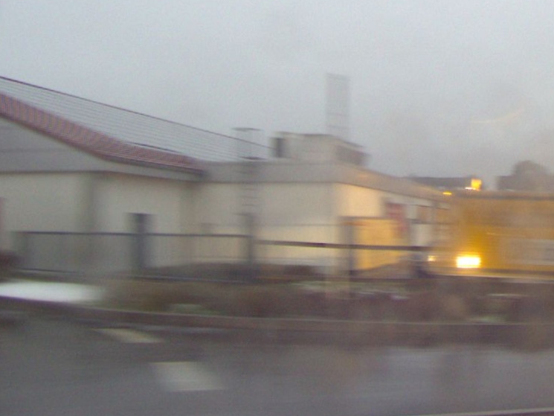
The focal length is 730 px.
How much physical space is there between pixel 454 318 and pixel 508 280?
7366mm

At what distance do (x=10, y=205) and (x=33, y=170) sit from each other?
1.27m

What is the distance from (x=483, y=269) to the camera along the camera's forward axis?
14.1ft

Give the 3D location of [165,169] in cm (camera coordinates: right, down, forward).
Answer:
(-366, -127, 2648)

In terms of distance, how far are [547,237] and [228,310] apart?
8040 millimetres

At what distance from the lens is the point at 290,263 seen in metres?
24.3

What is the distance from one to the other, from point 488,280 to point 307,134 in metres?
25.3

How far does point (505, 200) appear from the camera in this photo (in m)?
4.25

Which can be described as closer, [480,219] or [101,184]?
[480,219]

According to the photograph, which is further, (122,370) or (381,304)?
(122,370)

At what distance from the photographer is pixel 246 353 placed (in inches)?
453

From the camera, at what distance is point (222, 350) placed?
11708mm

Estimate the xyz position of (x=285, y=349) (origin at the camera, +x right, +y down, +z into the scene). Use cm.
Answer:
(17, 211, 1151)

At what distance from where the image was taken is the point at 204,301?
1251 cm

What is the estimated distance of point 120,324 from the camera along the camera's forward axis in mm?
12060

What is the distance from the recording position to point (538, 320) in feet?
36.1

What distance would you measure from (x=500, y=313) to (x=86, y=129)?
2060 cm

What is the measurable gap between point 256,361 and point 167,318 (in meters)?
1.50

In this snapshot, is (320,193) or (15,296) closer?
(15,296)

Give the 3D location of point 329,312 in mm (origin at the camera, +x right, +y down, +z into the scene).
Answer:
(845, 1566, 11516)

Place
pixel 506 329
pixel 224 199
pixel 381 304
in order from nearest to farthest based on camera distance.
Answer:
pixel 506 329, pixel 381 304, pixel 224 199

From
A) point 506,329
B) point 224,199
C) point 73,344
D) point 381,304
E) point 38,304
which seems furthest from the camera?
point 224,199

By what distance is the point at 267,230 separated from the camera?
27630mm
